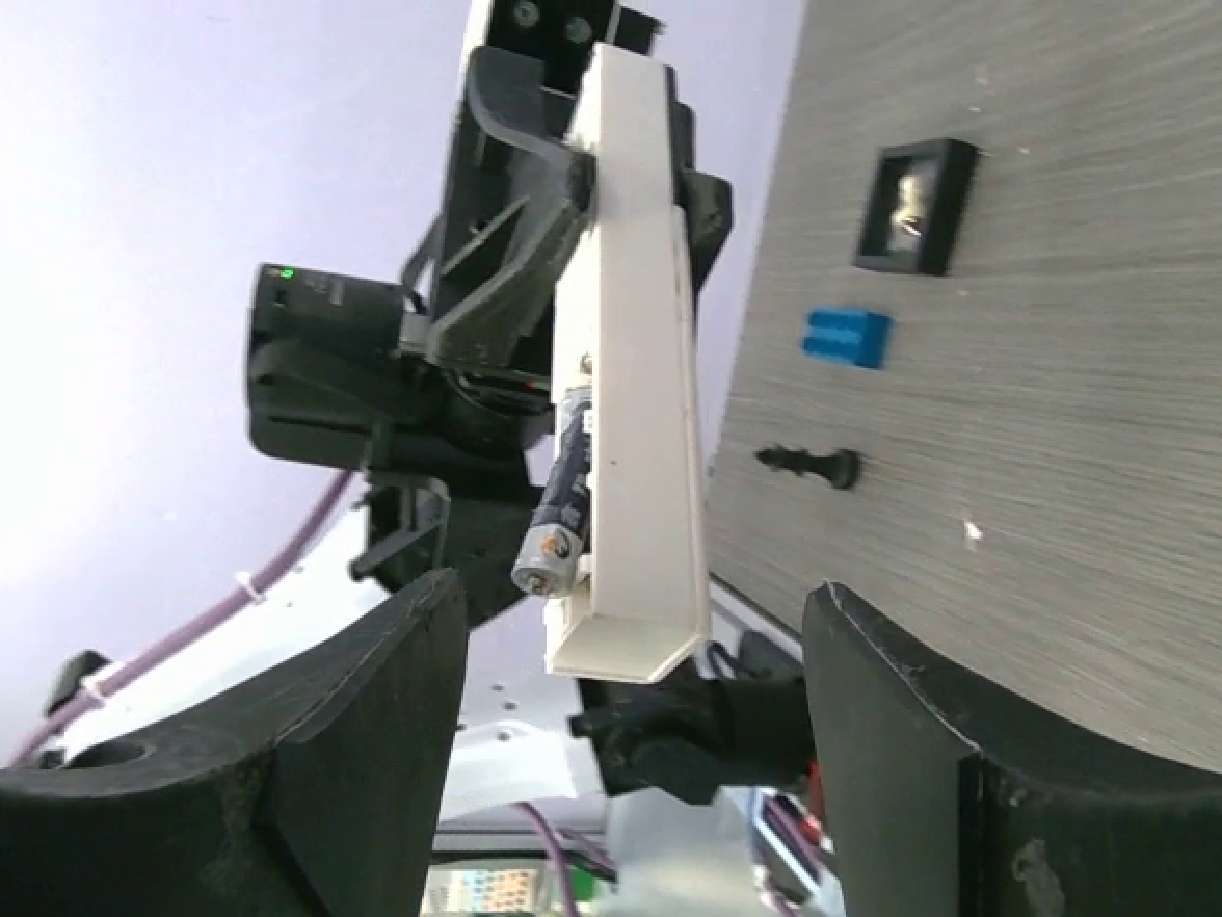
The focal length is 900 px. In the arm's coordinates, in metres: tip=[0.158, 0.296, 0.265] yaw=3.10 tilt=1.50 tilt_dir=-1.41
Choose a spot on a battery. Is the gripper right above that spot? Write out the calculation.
Battery: at (545, 570)
Going straight down, the gripper lands at: (633, 603)
Error right in the image ≈ -0.006 m
Error up in the image ≈ 0.006 m
Image right, in the arm's axes = (cos(yaw), sin(yaw)) = (cos(3.10), sin(3.10)) = (-0.999, 0.042)
Image up, in the arm's axes = (-sin(yaw), cos(yaw)) = (-0.042, -0.999)
Move = error right * image right + error up * image up = -0.006 * (-0.999, 0.042) + 0.006 * (-0.042, -0.999) = (0.006, -0.006) m
Goal = tip + move = (0.158, 0.296) + (0.006, -0.006) = (0.164, 0.290) m
Distance to move = sqrt(0.006^2 + (-0.006)^2) = 0.008 m
Lined up (within 0.02 m)? 0.008 < 0.02, so yes
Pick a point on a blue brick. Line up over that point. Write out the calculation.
Blue brick: at (844, 331)
Going straight down, the gripper lands at: (633, 603)
Error right in the image ≈ -0.231 m (measured parallel to the ground, though from here the point appears right of the landing spot)
Error up in the image ≈ 0.283 m
Image right, in the arm's axes = (cos(yaw), sin(yaw)) = (cos(3.10), sin(3.10)) = (-0.999, 0.042)
Image up, in the arm's axes = (-sin(yaw), cos(yaw)) = (-0.042, -0.999)
Move = error right * image right + error up * image up = -0.231 * (-0.999, 0.042) + 0.283 * (-0.042, -0.999) = (0.219, -0.292) m
Goal = tip + move = (0.158, 0.296) + (0.219, -0.292) = (0.377, 0.004) m
Distance to move = sqrt(0.219^2 + (-0.292)^2) = 0.365 m
Lined up to begin with (within 0.02 m)? 0.365 >= 0.02, so no
